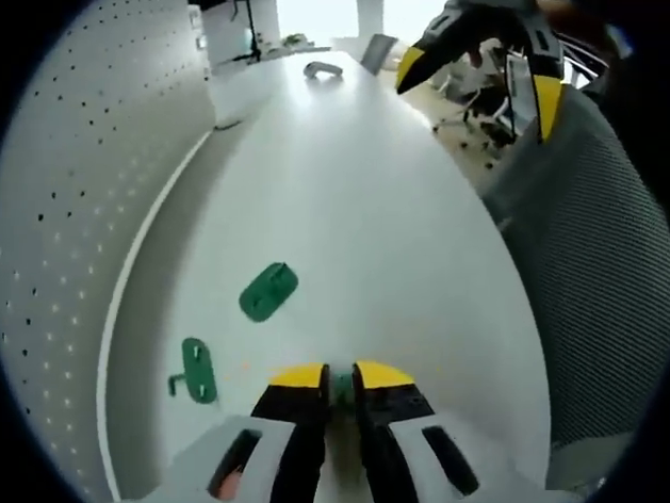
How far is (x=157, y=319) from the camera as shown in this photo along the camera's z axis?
141mm

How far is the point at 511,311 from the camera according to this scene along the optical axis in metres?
0.132

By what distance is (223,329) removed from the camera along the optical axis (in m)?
0.138

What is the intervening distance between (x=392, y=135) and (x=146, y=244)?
1.113 ft

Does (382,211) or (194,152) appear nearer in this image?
(382,211)

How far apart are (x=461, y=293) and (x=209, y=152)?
1.218 ft

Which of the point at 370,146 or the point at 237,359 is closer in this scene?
the point at 237,359

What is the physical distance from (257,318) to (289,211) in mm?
100

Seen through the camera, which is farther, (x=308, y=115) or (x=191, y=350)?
(x=308, y=115)

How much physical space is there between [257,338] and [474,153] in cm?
220.5

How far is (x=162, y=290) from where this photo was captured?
157 millimetres

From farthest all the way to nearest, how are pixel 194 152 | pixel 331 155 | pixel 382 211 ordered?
pixel 194 152, pixel 331 155, pixel 382 211

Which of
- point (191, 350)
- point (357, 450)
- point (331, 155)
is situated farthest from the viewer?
point (331, 155)

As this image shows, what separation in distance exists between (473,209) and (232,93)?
75.0cm

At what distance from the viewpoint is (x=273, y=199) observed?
0.688 ft

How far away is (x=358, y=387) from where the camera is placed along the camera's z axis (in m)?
0.084

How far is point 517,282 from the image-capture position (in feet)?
0.473

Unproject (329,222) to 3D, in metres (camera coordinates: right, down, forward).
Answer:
(-0.004, -0.024, 0.189)

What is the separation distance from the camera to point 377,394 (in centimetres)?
7.0

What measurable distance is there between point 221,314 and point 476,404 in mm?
187

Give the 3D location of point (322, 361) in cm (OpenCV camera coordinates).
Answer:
(-0.8, 6.7, 12.6)

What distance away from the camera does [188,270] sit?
0.168m

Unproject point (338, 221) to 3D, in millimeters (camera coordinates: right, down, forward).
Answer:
(3, -25, 189)
